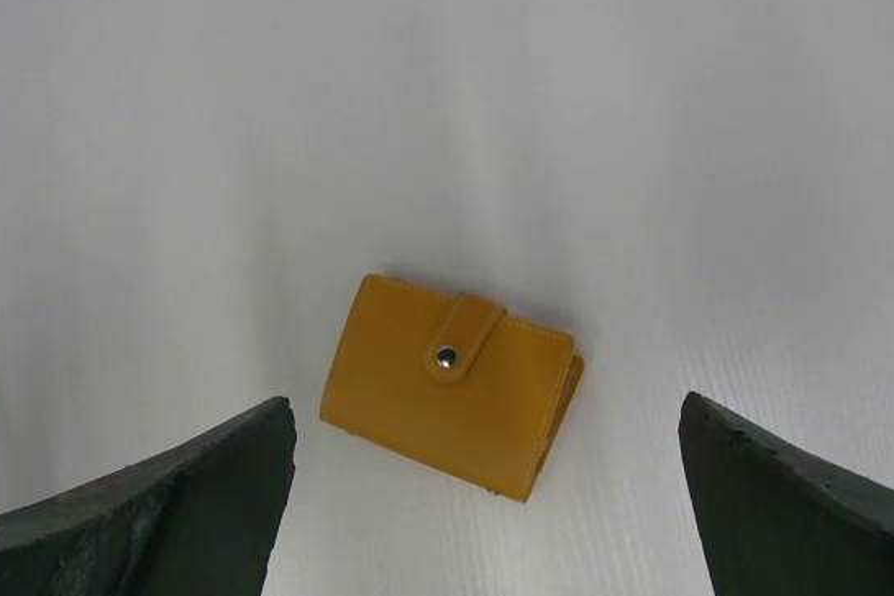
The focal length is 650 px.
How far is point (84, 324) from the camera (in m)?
0.334
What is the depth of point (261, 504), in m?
0.126
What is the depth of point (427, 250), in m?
0.315
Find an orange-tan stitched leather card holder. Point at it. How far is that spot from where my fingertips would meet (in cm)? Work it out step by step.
Where the fingertips would meet: pixel (489, 411), depth ~ 14.9 cm
Orange-tan stitched leather card holder: pixel (460, 385), depth ~ 29.0 cm
Forward = object depth - fingertip depth = 29.0 - 14.9 = 14.1 cm
Right of the fingertips ~ -1.7 cm
Down from the fingertips ~ 0.7 cm
Straight-line distance = sqrt(forward**2 + right**2 + down**2) = sqrt(14.1**2 + (-1.7)**2 + 0.7**2) = 14.2 cm
